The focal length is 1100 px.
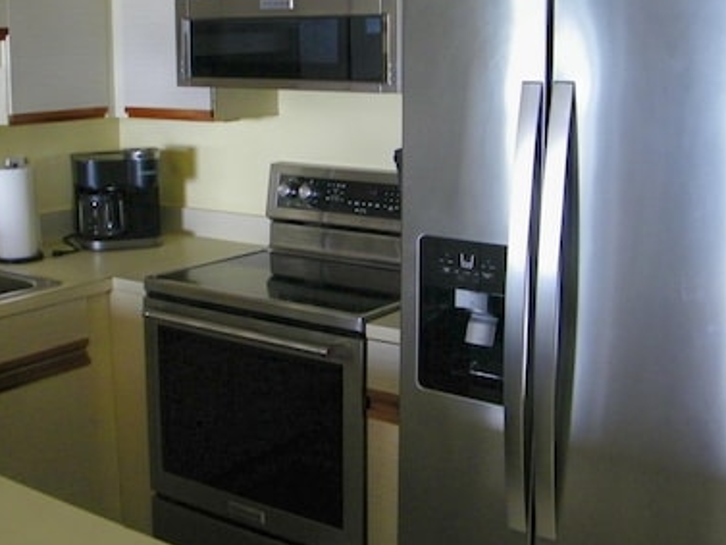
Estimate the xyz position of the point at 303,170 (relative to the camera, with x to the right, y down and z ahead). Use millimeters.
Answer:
(-176, -301, 3240)

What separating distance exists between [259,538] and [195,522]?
228 mm

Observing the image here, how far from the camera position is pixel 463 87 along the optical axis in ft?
6.96

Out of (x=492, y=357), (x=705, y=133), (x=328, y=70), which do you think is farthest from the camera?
(x=328, y=70)

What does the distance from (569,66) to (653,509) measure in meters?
0.82

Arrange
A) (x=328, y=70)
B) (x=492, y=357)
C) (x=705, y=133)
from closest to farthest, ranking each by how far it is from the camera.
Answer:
(x=705, y=133) < (x=492, y=357) < (x=328, y=70)

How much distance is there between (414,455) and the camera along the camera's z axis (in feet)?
7.74

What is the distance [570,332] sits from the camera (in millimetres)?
2054

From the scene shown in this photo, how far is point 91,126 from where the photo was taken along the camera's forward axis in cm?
370

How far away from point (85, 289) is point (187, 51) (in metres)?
0.72

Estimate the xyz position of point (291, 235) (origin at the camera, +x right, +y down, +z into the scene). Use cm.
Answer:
(-21, -11, 327)

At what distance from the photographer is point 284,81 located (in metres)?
2.82

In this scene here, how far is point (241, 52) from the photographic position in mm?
2904

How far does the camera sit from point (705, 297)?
6.29 ft

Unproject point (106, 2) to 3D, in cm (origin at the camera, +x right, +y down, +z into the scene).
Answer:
(-80, -85, 341)

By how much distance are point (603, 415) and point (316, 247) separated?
1330mm

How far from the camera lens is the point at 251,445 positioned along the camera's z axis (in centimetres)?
283

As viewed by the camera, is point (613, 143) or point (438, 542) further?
point (438, 542)

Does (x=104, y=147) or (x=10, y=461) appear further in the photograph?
(x=104, y=147)

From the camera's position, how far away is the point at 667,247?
1938 mm

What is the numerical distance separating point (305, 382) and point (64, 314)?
749 millimetres

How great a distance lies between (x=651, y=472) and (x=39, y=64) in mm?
2131

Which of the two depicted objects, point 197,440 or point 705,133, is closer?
point 705,133
